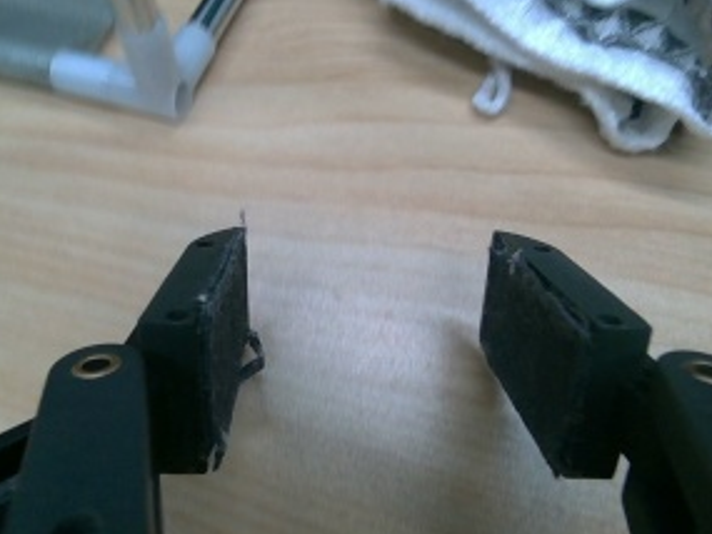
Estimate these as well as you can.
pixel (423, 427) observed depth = 107 millimeters
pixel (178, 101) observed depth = 141 millimeters
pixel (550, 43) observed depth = 140 millimeters
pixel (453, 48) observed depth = 163 millimeters
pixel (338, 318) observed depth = 117 millimeters
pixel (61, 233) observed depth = 121 millimeters
